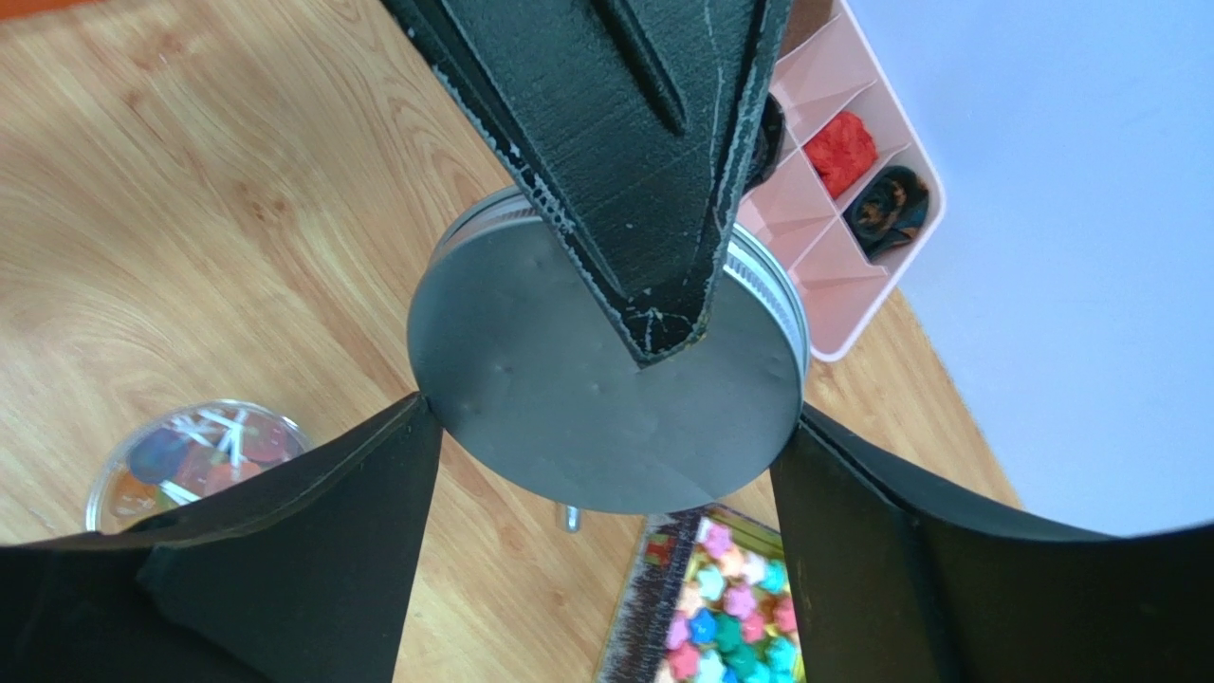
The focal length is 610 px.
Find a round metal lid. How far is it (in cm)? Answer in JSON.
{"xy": [617, 437], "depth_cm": 12.9}
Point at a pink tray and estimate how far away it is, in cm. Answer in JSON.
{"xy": [828, 79], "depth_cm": 50.5}
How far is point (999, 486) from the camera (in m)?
0.646
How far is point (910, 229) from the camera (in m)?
0.494
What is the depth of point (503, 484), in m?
0.365
